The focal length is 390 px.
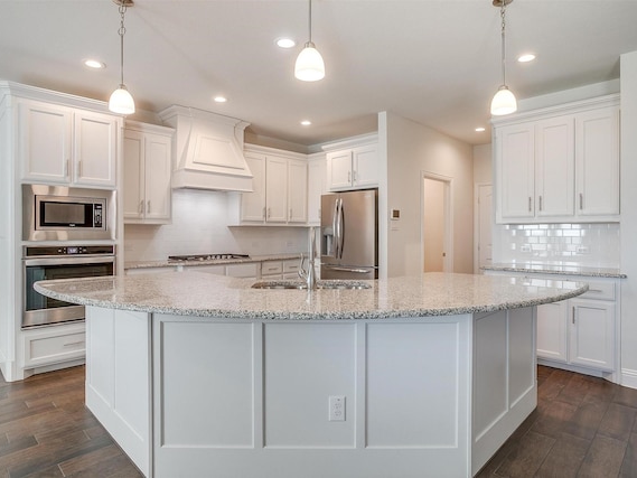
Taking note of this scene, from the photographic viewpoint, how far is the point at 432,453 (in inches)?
72.7

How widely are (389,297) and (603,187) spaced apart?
2.81 m

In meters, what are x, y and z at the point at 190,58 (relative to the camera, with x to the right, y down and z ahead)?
(-1.02, -1.44, 3.10)

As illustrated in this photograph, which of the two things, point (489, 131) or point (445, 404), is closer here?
point (445, 404)

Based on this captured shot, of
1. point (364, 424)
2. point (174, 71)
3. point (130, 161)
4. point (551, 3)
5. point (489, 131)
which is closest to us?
point (364, 424)

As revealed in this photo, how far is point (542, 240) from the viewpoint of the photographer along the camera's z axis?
412 cm

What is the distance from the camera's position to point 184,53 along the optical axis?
3003mm

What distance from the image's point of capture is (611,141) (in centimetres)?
339

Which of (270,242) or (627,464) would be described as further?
(270,242)

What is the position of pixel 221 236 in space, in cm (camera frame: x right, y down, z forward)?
(-130, -3, 514)

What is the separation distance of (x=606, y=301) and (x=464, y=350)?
85.1 inches

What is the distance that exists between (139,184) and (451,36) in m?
3.26

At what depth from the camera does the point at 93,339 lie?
8.22 ft

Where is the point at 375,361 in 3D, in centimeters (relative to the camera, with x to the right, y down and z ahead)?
(27, 57, 182)

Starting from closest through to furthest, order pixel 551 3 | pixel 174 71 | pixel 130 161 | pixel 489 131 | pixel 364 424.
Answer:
pixel 364 424, pixel 551 3, pixel 174 71, pixel 130 161, pixel 489 131

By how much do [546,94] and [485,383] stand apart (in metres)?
3.32

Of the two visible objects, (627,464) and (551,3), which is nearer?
(627,464)

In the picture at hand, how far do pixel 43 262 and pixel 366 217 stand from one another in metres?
3.19

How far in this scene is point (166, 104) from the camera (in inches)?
165

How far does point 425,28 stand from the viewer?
268 cm

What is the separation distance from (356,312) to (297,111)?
3462mm

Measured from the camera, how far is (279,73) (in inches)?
133

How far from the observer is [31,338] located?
3.23 meters
